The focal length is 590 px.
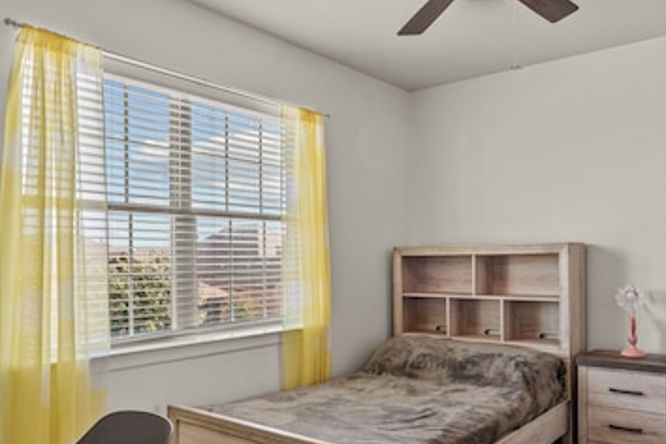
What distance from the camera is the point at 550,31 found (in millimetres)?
3622

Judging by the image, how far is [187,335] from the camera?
3.44 m

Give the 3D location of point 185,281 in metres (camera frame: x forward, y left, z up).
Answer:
(3.46, 0.81, -0.34)

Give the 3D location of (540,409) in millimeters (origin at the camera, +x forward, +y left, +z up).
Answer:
(3305, -1232, -1111)

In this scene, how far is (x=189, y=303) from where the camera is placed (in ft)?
11.4

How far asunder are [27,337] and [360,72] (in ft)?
9.49

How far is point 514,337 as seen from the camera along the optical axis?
4.10 meters

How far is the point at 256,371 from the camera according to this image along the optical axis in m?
3.68

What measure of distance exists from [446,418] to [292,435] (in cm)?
80

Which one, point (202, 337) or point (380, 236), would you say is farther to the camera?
point (380, 236)

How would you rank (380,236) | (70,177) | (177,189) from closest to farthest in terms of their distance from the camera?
1. (70,177)
2. (177,189)
3. (380,236)

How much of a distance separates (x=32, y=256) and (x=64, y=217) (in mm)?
221

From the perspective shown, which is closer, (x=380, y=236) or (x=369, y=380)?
(x=369, y=380)

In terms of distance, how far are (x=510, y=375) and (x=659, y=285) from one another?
116 cm

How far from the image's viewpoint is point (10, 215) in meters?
2.75

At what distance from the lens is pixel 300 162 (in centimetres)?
396

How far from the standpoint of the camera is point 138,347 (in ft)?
10.5

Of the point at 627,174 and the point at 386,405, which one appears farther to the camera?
the point at 627,174

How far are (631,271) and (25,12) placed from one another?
3.63m

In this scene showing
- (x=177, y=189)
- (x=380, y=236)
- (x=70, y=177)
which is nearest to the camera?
(x=70, y=177)

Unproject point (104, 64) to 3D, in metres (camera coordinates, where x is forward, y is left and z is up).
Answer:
(3.18, 1.11, 0.77)

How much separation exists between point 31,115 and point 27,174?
26cm

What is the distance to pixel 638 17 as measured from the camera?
3.37m
